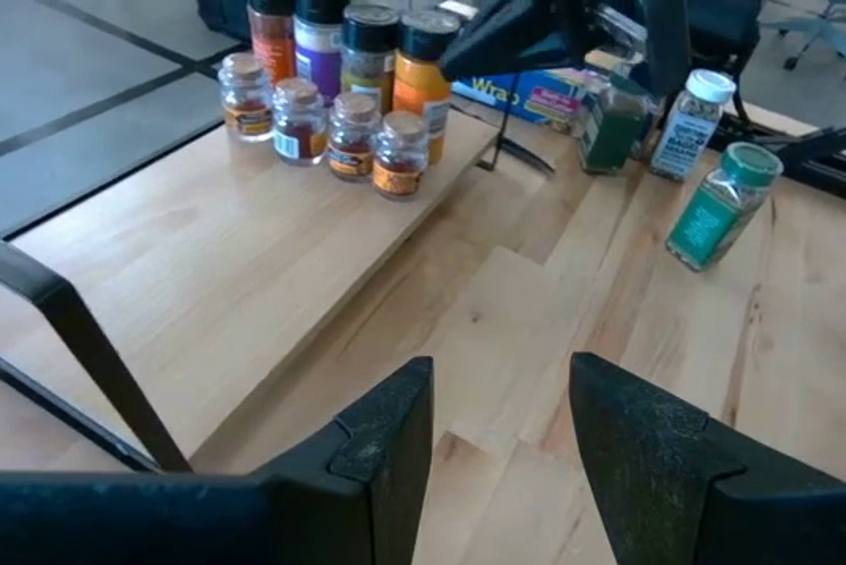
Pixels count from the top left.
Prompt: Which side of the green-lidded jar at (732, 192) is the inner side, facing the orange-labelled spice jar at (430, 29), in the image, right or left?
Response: Left

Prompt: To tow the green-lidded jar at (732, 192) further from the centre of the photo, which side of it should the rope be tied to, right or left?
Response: Right

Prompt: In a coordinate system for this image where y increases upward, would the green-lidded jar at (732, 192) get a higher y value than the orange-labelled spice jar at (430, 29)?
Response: No

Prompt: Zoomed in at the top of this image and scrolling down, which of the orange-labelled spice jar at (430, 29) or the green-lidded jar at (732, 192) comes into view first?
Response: The orange-labelled spice jar

